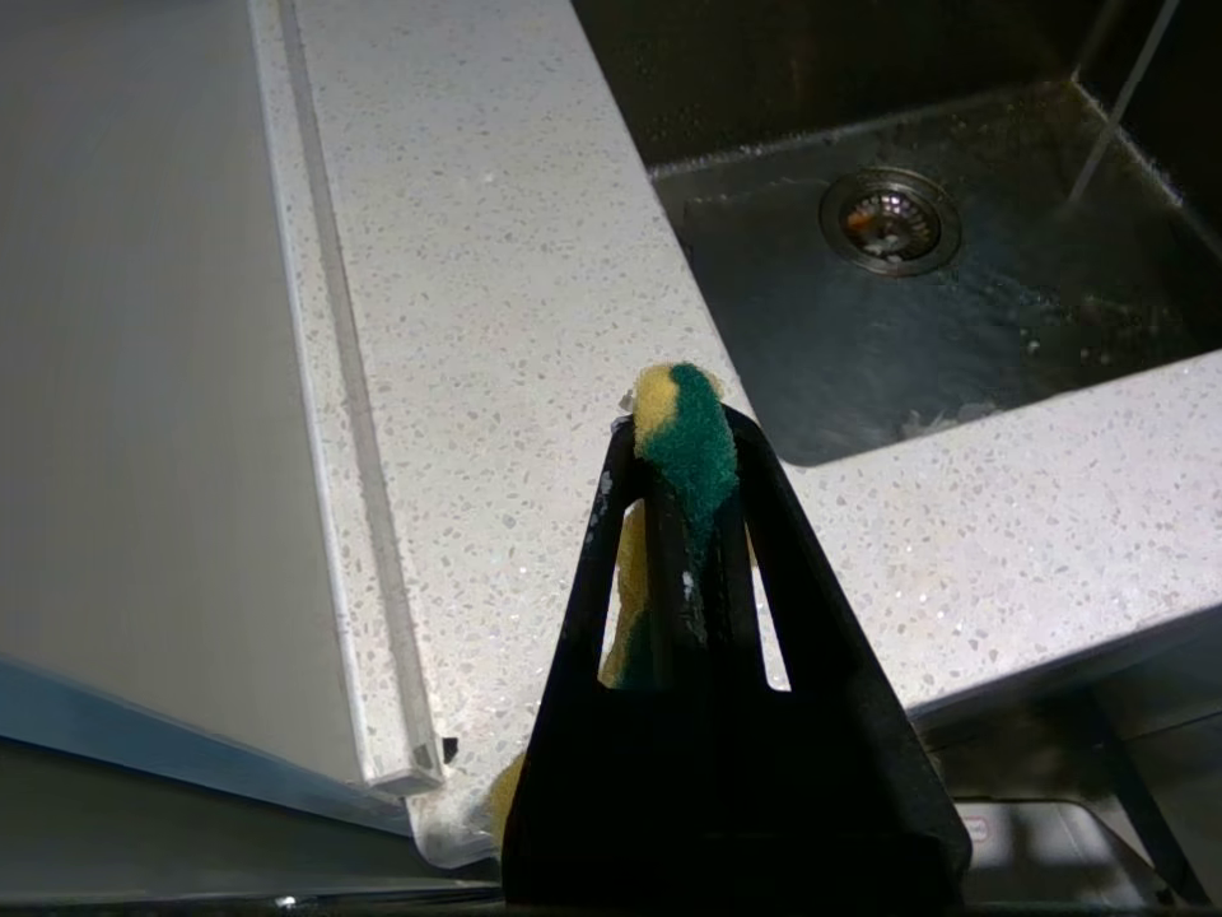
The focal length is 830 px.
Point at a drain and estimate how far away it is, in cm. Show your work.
Position in the image: (892, 231)
Edges: (821, 222), (957, 222)
Apparent span = 957 - 821 = 136 px
True span: about 11.7 cm
Depth = focal length * true span / apparent span = 830 * 11.7 / 136 = 71.4 cm
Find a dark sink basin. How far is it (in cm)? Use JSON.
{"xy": [863, 131], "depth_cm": 73.3}
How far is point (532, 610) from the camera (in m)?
0.312
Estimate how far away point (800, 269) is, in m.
0.674
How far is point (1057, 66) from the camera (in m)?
0.743
